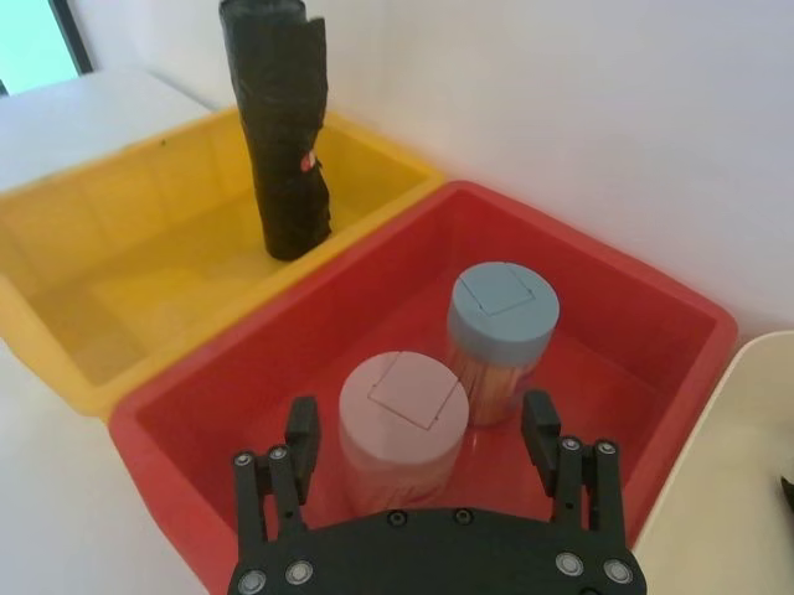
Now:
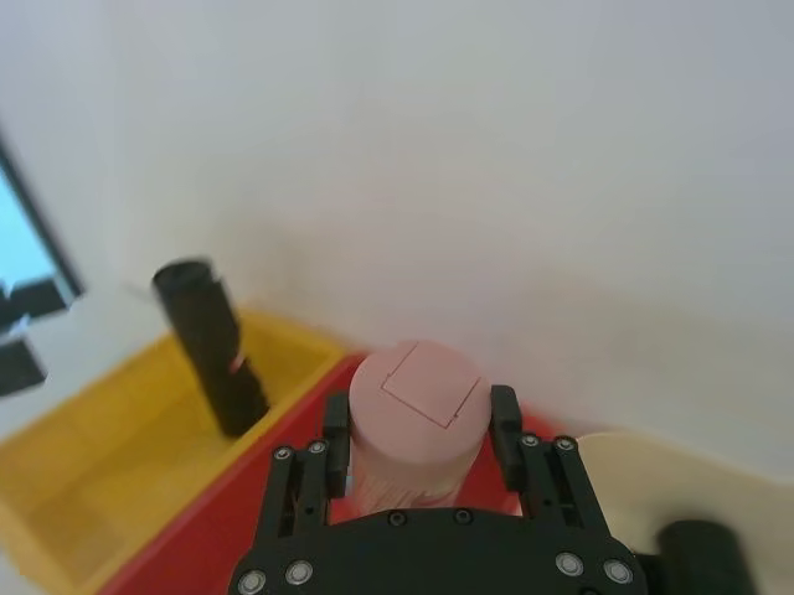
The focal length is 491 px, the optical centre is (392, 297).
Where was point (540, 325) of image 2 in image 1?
[717, 188]
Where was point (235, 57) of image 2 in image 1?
out of view
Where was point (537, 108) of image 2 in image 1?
out of view
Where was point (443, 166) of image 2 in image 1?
out of view
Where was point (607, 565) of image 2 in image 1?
on the gripper
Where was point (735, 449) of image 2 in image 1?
out of view
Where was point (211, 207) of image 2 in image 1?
hidden
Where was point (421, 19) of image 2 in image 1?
out of view
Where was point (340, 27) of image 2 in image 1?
out of view
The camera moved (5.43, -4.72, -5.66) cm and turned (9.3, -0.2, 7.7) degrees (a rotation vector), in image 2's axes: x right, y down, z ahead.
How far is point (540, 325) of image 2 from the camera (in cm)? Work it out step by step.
Match in image 1: (717, 188)
Lens distortion: small
With the camera's turn undone = (717, 188) rotated by (-9.3, 0.2, -7.7) degrees = (698, 228)
Disparity in x = 698 - 540 = 158 px
Pixels from centre = 698 - 392 = 306 px
Depth = (focal length * move right - pixels from centre * move ahead) / disparity = (491 * 5.43 - 306 * (-5.66)) / 158 = (2666.13 - (-1731.96)) / 158 = 4398.09 / 158 = 27.8 cm
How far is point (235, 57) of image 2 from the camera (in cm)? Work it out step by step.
Match in image 1: out of view, so can't triangulate
Depth by eye ~ 30.5 cm
